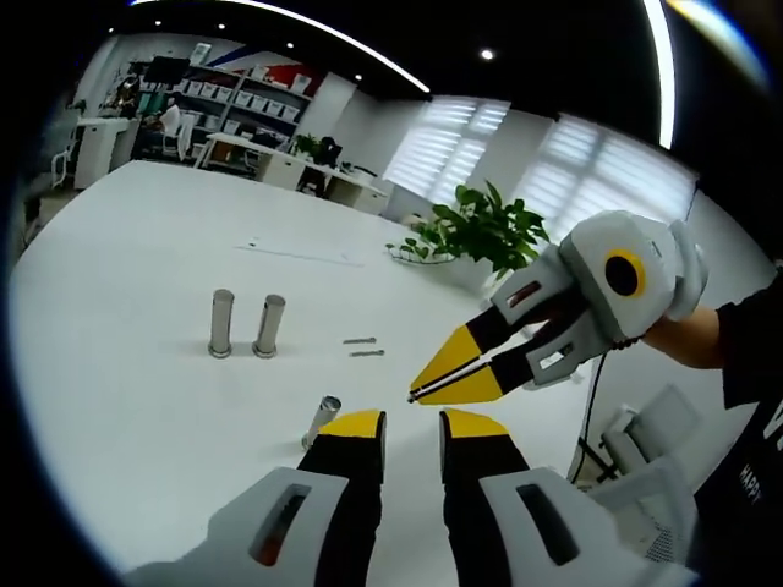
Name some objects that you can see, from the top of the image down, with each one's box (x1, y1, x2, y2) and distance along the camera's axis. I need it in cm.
- white window blind: [383, 97, 509, 204]; 337.8 cm
- white desk: [195, 133, 389, 215]; 221.2 cm
- green potted plant: [292, 135, 321, 157]; 271.5 cm
- white chair: [243, 149, 259, 174]; 305.0 cm
- green potted plant: [387, 181, 549, 285]; 75.5 cm
- silver metal pin: [208, 289, 235, 358]; 19.0 cm
- silver metal pin: [252, 295, 285, 358]; 22.4 cm

